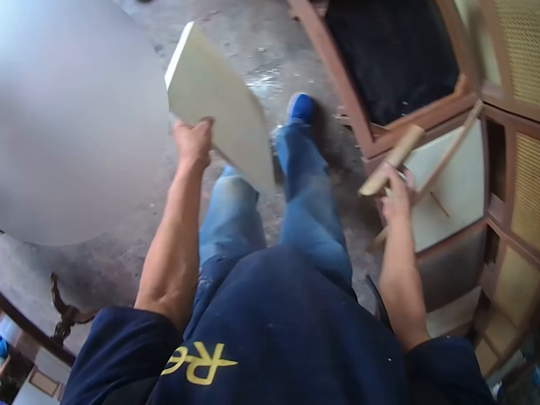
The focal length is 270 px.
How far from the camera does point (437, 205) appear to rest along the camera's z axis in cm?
78.5

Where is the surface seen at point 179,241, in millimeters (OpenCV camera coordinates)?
(-136, 60, 389)

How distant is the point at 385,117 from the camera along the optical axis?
667mm

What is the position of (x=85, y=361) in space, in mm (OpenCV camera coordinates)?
(-175, 160, 181)

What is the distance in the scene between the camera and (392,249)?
45.9 centimetres

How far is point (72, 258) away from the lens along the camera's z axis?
1564 mm

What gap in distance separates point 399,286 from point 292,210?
1.120 feet

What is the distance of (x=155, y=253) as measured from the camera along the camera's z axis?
0.373 m

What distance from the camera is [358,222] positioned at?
1.315m

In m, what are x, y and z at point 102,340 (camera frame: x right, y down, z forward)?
(-0.174, 0.150, 0.217)

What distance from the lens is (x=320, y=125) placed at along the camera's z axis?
111.5 centimetres

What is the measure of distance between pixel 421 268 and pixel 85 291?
2.342 meters

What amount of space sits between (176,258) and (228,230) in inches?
9.39

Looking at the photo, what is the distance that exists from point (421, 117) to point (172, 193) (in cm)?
65.9

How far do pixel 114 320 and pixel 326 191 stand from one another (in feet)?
1.912

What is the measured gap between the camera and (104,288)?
67.48 inches

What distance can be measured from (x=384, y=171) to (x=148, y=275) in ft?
1.682

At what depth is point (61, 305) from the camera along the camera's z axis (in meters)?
1.500
